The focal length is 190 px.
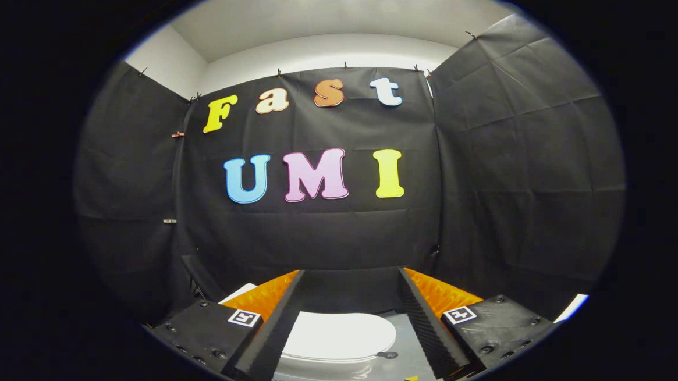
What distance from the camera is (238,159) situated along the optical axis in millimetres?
1083

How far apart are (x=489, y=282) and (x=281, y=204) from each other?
4.100 feet

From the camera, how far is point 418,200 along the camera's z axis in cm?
100.8

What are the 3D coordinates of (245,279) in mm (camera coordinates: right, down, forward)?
(-691, 734, 1077)

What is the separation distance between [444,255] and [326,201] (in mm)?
807

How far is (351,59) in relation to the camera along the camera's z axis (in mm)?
1103

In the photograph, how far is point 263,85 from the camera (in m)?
1.11

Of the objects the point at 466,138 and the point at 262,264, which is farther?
the point at 262,264

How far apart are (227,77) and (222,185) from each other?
1.16 metres

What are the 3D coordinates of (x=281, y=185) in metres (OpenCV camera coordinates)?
(-0.337, -0.030, 1.059)

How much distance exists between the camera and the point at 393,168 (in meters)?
1.02

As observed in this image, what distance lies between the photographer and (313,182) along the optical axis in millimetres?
1047

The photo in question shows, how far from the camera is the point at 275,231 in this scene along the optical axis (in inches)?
41.55

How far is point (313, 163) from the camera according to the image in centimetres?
105.4

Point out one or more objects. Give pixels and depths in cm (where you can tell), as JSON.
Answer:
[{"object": "black cloth wall", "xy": [325, 237], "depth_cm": 103.7}, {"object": "small yellow scrap", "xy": [410, 378]}, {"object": "square marker", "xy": [460, 315]}, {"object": "toilet lid", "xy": [339, 335]}, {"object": "floor", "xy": [406, 330]}]

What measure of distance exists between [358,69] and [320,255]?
1.46 m

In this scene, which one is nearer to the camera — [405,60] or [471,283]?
[471,283]
